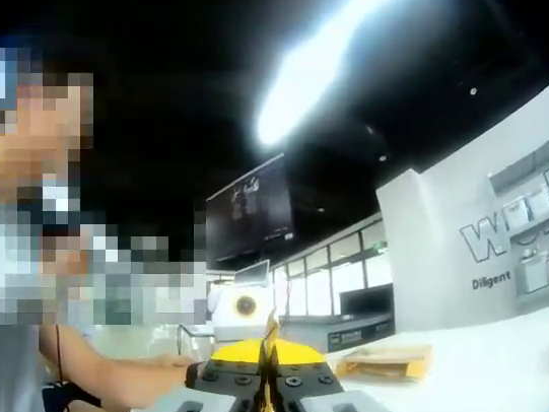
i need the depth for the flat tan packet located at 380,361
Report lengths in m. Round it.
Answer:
0.34 m
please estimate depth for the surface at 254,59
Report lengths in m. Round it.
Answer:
1.61 m
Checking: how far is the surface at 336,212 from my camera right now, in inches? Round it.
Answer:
143 in
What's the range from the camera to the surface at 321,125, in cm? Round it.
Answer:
229 cm
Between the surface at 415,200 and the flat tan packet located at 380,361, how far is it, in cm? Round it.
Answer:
259 cm
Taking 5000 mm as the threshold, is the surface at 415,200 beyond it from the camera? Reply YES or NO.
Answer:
NO
